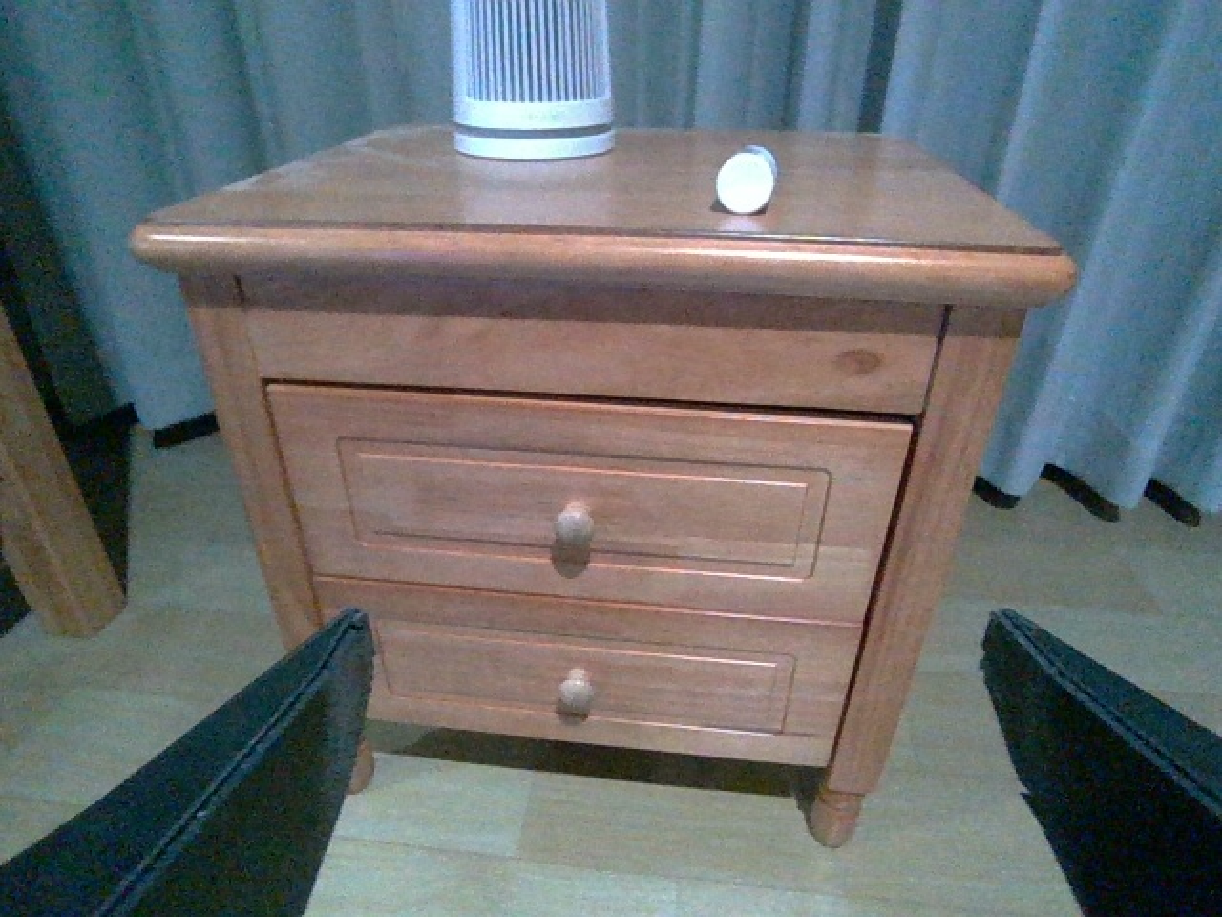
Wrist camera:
Question: Would the bottle make it through a 7 cm-wide passage? Return JSON.
Answer: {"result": true}

Question: From the camera, how far is the nightstand? Use centimeters. Return JSON.
Answer: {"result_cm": 37.3}

Question: I need the actual distance from the bottle at pixel column 745, row 176 to the nightstand at pixel column 594, row 237, not the on-screen one. Use centimeters. Return JSON.
Answer: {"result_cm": 8.9}

